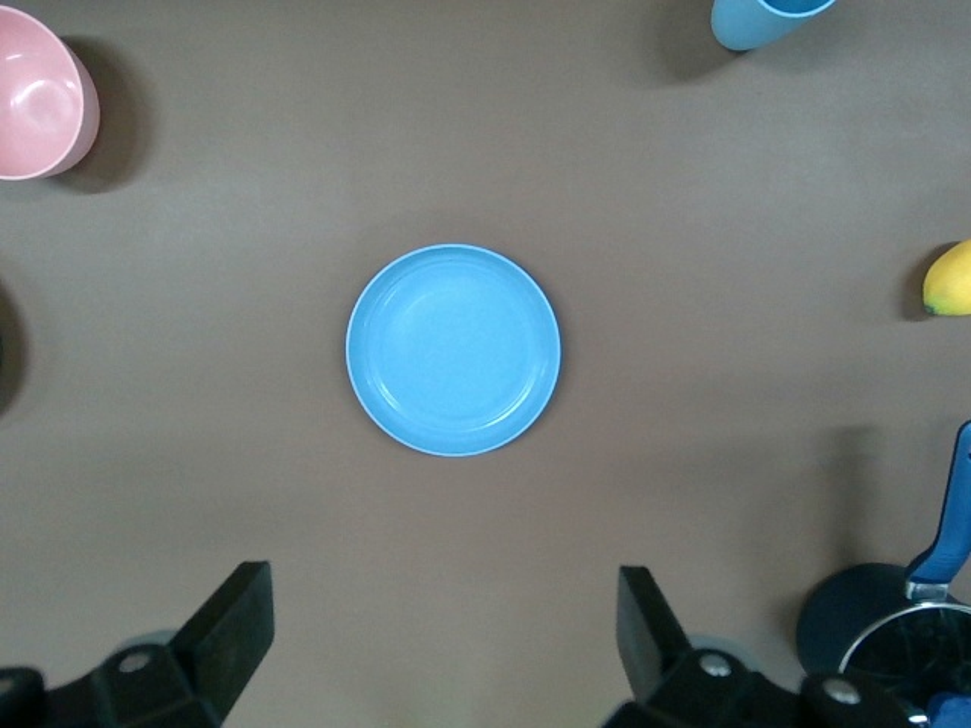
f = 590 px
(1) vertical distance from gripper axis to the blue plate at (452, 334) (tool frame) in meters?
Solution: up by 0.044m
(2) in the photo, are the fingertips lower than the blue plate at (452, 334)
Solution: yes
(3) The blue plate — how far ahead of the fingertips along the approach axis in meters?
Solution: around 0.406m
